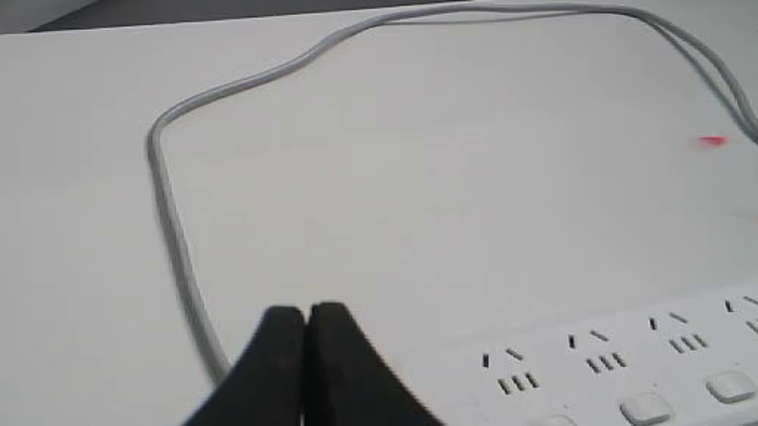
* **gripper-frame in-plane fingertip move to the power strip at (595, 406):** 113 mm right and 108 mm down.
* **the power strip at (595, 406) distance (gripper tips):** 210 mm.
